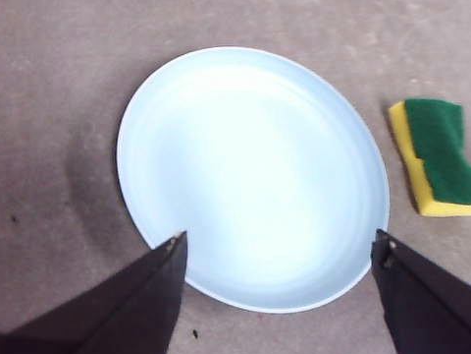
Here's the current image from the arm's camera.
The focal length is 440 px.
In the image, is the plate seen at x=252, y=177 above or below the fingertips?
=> Above
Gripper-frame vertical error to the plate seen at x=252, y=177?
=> Down by 6.1 cm
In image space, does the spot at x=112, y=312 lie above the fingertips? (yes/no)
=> No
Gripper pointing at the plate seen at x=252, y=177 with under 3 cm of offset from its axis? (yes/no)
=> No
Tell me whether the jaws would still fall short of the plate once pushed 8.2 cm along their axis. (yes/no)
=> Yes
